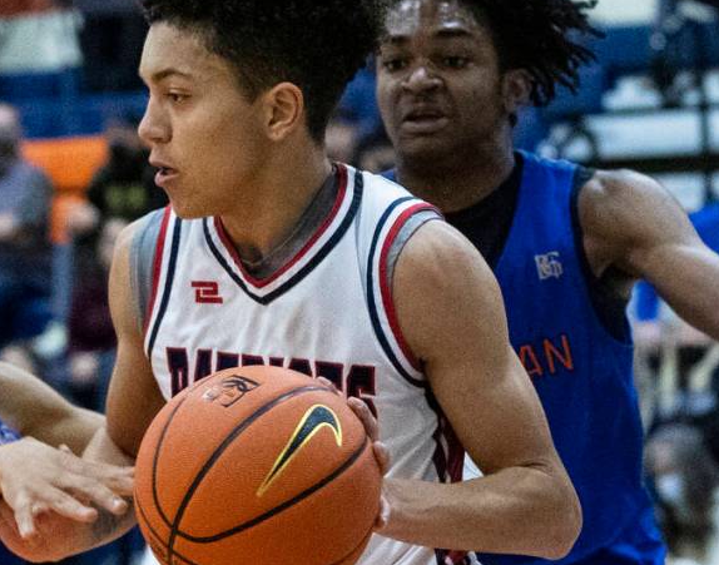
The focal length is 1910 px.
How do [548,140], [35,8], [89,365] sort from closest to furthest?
1. [89,365]
2. [548,140]
3. [35,8]

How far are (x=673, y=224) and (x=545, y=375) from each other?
1.29ft

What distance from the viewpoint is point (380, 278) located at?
3.08 meters

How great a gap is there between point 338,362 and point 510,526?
15.3 inches

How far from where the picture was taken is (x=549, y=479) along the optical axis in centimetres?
306

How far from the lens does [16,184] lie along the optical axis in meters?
10.6

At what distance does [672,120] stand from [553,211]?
23.5 ft

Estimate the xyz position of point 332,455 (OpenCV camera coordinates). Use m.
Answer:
(-0.04, 0.25, 2.75)

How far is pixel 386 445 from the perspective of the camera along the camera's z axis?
314cm

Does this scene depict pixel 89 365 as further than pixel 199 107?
Yes

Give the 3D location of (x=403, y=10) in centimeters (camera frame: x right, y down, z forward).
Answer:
(9, -56, 396)

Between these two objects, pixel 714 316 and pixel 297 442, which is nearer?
pixel 297 442

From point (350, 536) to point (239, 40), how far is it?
0.87 m

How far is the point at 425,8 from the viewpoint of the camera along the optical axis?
398cm

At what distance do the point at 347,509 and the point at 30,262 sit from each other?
801 cm

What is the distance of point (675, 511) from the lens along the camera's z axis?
24.3 ft

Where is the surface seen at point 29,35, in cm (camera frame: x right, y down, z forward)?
(-248, -185, 1427)

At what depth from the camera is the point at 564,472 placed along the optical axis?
3101mm

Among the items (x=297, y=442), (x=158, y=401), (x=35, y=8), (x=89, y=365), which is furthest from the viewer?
(x=35, y=8)

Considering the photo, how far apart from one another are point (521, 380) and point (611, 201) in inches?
33.4

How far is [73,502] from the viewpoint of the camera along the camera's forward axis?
9.49 feet

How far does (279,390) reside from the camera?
283 centimetres

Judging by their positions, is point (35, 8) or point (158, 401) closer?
point (158, 401)
